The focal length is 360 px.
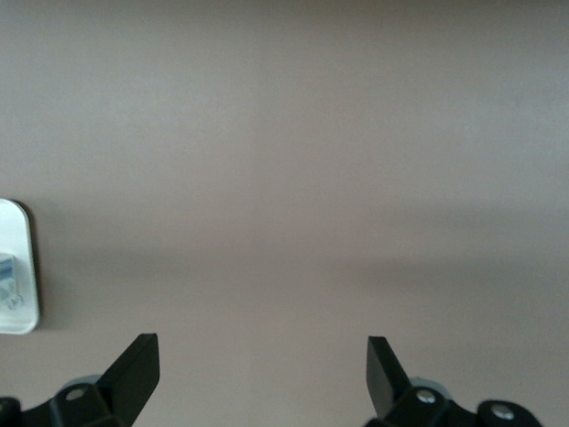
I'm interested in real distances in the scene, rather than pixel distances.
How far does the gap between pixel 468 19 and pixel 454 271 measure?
340 millimetres

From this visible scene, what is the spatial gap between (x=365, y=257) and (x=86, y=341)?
471mm

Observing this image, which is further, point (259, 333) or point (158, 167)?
point (259, 333)

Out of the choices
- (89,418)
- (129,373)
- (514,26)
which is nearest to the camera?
(89,418)

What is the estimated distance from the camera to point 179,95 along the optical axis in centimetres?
49.6

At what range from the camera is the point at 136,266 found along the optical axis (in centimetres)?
54.9

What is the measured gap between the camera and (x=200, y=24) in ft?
1.564

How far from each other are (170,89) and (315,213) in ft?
0.879

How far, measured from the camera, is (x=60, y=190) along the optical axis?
536 mm

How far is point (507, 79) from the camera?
0.458 meters

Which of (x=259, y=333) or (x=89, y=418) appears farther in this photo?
(x=259, y=333)

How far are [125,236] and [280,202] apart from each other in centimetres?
24.5

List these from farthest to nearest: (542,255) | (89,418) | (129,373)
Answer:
(542,255), (129,373), (89,418)

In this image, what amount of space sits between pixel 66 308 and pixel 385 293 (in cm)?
50.6

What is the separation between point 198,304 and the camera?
0.553 m

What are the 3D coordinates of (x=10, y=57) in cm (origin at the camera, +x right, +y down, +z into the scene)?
(-38.8, -22.1, 50.5)

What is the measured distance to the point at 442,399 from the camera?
10.3cm

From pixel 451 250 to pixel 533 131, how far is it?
19.3 centimetres

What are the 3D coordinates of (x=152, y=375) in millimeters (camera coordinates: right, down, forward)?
(-54, 66, 144)

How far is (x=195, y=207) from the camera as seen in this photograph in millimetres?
524

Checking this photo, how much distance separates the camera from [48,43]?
19.60 inches

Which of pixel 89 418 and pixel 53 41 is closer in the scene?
pixel 89 418

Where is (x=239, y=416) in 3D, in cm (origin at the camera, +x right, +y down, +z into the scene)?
(-7.5, 33.7, 58.4)
